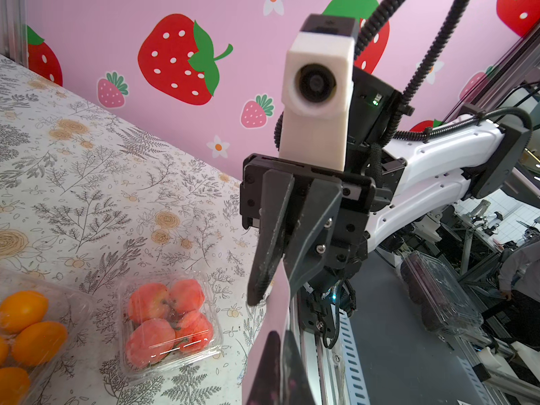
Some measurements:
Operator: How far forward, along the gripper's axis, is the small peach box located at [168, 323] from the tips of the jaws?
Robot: That'd be 0.100m.
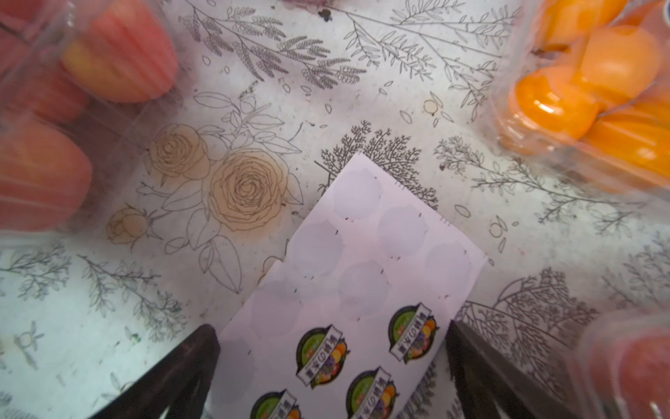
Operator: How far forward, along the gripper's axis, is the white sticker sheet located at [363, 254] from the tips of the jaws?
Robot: That'd be 0.024m.
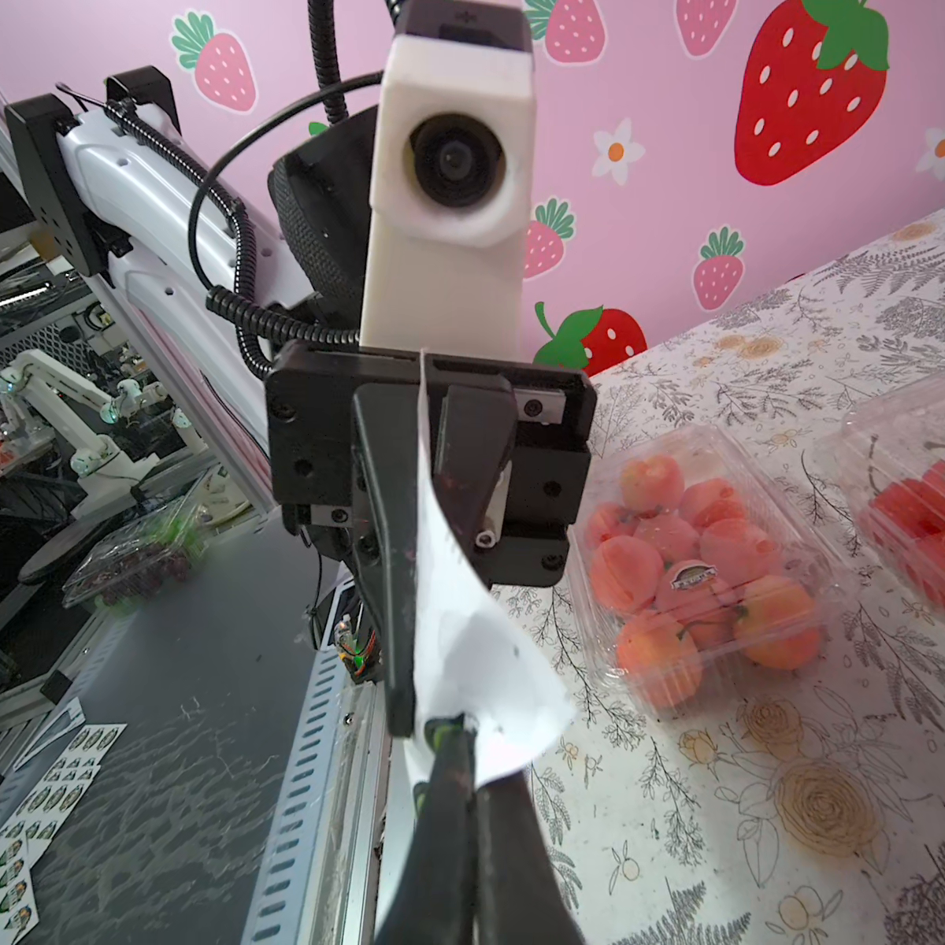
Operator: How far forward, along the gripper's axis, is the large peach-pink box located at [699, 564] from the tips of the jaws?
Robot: That'd be 0.189m.
